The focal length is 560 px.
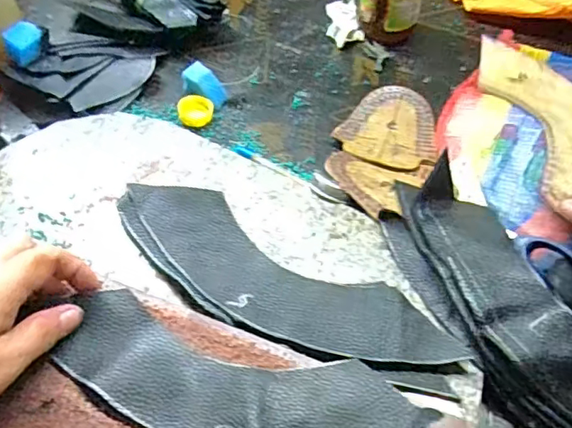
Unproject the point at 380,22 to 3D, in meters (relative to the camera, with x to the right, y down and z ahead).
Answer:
(0.098, -0.198, 0.577)

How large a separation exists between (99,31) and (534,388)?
497 millimetres

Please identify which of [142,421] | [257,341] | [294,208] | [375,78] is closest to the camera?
[142,421]

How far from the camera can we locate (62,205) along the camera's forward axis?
0.41 m

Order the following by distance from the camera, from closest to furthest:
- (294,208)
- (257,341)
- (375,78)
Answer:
(257,341), (294,208), (375,78)

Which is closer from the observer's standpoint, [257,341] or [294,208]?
[257,341]

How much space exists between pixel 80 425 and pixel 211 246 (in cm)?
14.0

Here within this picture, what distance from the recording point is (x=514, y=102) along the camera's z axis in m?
0.47

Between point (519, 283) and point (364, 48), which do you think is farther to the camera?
point (364, 48)

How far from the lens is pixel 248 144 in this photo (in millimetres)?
492

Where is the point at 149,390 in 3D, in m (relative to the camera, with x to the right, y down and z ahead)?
(-0.074, 0.096, 0.304)

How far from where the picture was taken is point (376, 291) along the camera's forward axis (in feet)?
1.21

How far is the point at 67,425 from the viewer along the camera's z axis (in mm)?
295

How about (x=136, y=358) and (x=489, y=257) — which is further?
(x=489, y=257)

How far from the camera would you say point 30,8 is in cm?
60.1

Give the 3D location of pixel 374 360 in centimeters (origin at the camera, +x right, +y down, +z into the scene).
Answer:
(5.4, 8.9, 34.0)

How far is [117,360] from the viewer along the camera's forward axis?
31.4 centimetres

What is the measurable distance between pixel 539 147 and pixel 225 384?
0.31m

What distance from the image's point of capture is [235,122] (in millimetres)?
509

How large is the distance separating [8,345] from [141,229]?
0.428 ft

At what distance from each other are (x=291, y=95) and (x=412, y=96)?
11.6 cm

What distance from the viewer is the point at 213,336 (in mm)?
331

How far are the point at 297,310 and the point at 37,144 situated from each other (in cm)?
26.4
